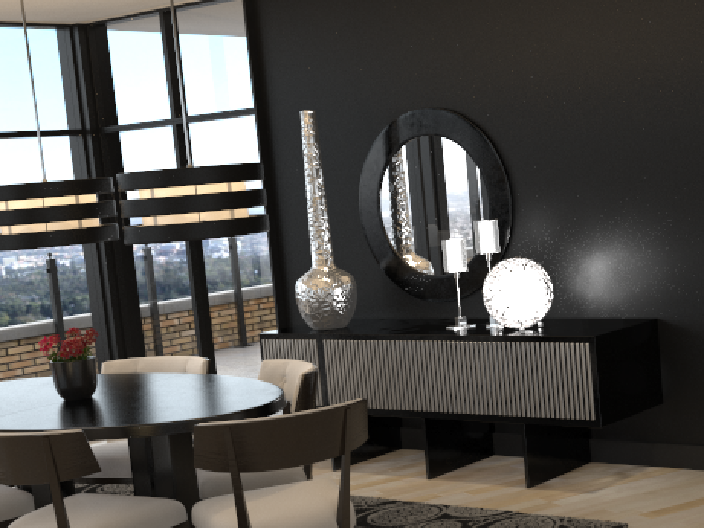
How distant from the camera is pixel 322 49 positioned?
7934 millimetres

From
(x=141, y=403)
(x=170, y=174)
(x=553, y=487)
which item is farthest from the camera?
(x=553, y=487)

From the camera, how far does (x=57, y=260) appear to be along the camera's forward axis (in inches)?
359

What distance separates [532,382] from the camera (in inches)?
254

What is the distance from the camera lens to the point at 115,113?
363 inches

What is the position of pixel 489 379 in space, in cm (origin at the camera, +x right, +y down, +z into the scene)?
(68, 57, 663)

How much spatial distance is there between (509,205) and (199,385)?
2134mm

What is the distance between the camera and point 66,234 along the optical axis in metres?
5.57

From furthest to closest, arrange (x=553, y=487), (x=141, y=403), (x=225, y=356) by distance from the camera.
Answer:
(x=225, y=356) > (x=553, y=487) > (x=141, y=403)

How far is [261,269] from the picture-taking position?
847 cm

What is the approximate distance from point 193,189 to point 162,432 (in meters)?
0.89

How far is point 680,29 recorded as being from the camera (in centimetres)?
638

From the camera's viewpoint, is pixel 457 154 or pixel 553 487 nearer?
pixel 553 487

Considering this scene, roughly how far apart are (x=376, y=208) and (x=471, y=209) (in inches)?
26.4

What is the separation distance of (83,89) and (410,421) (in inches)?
128

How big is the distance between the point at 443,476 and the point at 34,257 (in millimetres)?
3410

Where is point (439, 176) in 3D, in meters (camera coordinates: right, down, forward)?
(0.48, -0.48, 7.45)

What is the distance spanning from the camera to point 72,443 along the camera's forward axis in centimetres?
482

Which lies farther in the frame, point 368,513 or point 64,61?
point 64,61

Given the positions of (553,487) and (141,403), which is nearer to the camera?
(141,403)

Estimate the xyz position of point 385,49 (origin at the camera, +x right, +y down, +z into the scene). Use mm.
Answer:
(195, -1192, 7620)

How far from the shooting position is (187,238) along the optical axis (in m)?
4.94

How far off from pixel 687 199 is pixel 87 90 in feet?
14.5
